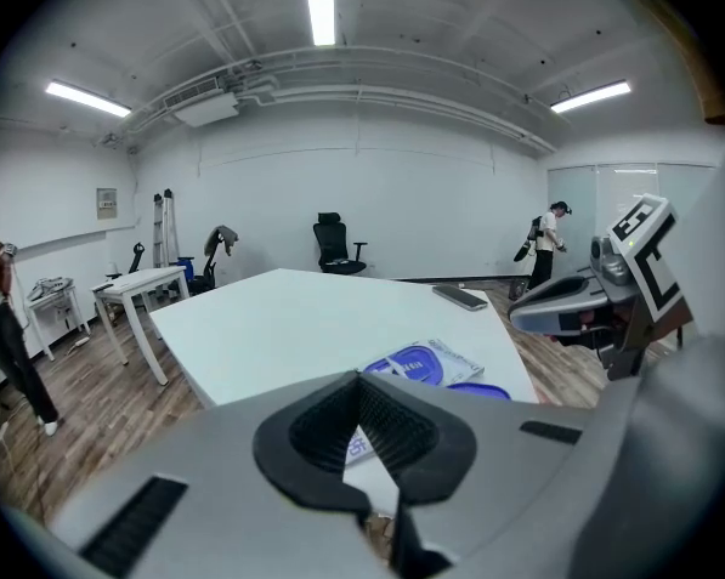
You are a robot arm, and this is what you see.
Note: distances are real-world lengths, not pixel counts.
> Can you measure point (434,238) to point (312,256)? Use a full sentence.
The distance from point (434,238) to point (312,256) is 2.02 meters.
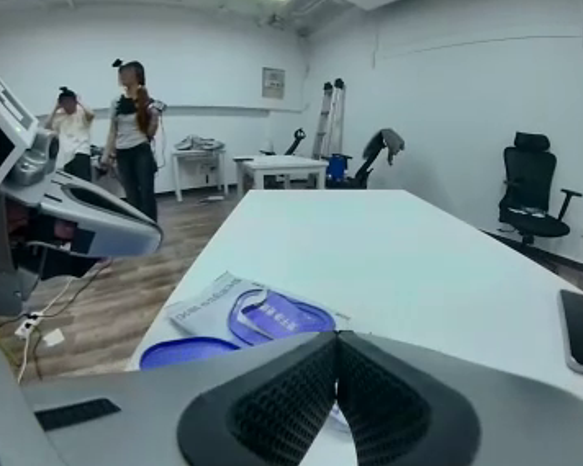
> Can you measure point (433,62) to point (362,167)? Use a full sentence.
The distance from point (433,62) to point (362,167) is 1.58 meters.
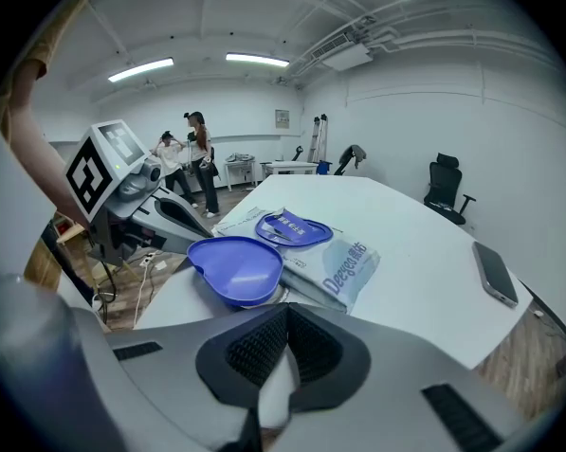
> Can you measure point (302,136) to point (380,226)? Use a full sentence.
The distance from point (302,136) to point (380,226) is 4.82 meters.
